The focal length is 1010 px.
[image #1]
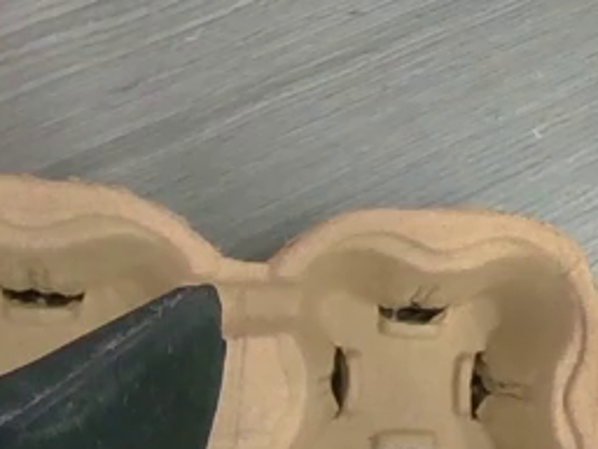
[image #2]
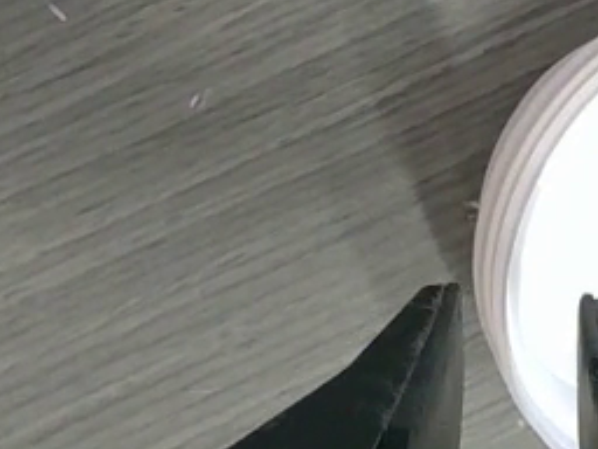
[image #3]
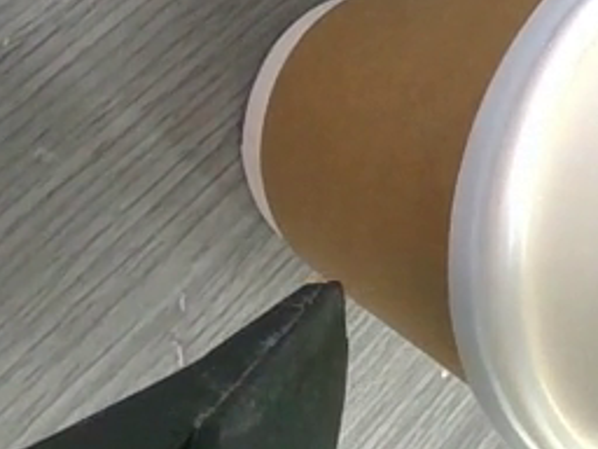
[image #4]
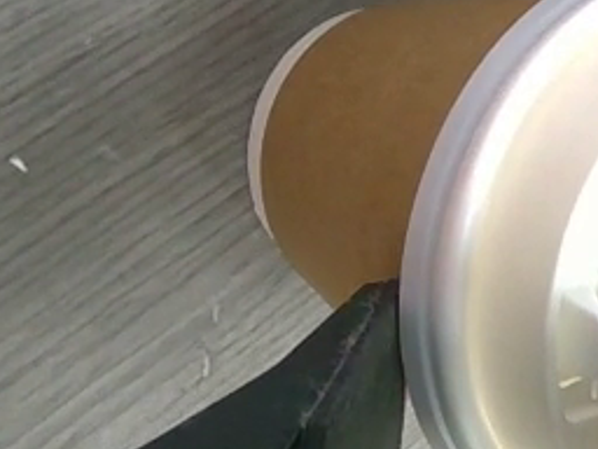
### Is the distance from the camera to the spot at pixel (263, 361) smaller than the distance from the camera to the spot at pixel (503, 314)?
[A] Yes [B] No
[B] No

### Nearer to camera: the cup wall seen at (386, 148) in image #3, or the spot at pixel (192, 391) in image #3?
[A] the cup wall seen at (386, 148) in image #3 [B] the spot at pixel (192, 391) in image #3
[B] the spot at pixel (192, 391) in image #3

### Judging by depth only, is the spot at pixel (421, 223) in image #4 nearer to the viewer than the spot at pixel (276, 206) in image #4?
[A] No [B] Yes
[B] Yes

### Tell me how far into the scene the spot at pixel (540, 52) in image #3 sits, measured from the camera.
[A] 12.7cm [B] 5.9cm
[A] 12.7cm

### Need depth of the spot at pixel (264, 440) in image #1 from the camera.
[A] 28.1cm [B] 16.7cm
[A] 28.1cm

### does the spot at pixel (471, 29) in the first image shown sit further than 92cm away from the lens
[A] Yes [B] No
[B] No

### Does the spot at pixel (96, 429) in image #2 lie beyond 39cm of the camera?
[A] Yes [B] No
[B] No

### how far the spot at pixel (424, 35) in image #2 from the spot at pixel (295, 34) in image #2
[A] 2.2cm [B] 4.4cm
[A] 2.2cm

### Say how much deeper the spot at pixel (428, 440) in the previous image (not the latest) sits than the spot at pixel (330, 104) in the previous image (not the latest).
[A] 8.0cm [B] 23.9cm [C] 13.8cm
[A] 8.0cm

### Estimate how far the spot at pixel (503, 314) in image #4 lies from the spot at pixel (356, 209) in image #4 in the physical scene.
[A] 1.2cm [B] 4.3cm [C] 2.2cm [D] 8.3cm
[B] 4.3cm

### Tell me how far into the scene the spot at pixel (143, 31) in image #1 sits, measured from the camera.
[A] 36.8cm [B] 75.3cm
[A] 36.8cm

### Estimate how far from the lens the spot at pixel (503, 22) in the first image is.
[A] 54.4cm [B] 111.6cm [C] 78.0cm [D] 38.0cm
[D] 38.0cm

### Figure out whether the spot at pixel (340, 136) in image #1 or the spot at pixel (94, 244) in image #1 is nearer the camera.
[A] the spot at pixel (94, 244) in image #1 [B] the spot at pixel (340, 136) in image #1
[A] the spot at pixel (94, 244) in image #1

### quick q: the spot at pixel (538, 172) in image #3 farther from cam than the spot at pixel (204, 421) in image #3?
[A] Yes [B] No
[A] Yes

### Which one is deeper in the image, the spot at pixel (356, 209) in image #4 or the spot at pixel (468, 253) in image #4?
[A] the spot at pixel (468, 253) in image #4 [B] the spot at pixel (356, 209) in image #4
[B] the spot at pixel (356, 209) in image #4

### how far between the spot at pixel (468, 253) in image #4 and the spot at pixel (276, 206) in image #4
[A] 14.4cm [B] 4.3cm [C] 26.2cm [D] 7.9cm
[D] 7.9cm

